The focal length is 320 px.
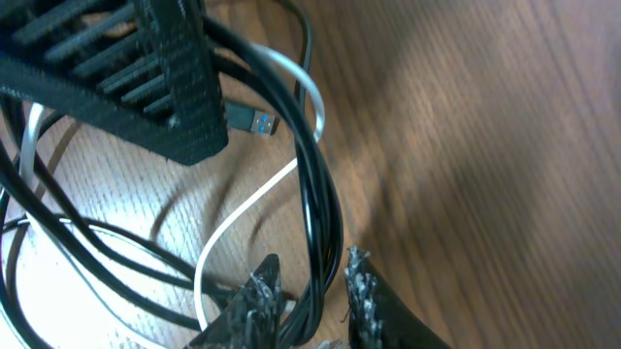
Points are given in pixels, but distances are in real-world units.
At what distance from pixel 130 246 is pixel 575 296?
0.900 feet

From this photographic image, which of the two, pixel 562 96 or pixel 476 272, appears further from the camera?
pixel 562 96

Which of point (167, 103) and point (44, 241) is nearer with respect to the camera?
point (167, 103)

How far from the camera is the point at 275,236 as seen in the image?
0.186 m

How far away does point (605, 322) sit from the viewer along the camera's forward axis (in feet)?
0.648

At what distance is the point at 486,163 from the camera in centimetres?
20.4

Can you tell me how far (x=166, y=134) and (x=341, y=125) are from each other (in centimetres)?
13.5

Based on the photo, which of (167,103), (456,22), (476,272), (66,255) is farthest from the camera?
(456,22)

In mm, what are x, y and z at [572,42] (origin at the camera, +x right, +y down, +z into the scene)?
(190, -94, 223)

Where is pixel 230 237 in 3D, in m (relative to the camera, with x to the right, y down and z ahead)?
(-0.045, 0.038, 0.184)

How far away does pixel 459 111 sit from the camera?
0.681 ft

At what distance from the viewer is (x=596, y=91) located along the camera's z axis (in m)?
0.219

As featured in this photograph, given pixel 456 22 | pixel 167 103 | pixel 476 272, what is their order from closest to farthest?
pixel 167 103 < pixel 476 272 < pixel 456 22

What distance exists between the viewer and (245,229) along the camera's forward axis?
0.607 ft

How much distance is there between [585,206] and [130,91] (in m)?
0.266

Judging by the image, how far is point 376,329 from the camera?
0.061 metres

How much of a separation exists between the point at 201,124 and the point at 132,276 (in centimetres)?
14.1

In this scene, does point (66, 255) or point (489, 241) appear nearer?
point (66, 255)

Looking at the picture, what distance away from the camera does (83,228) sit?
17.4 cm

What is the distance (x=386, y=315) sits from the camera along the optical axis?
60 millimetres

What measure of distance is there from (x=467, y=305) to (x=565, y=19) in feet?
0.701

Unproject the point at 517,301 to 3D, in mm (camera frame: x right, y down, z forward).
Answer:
(131, 80, 194)
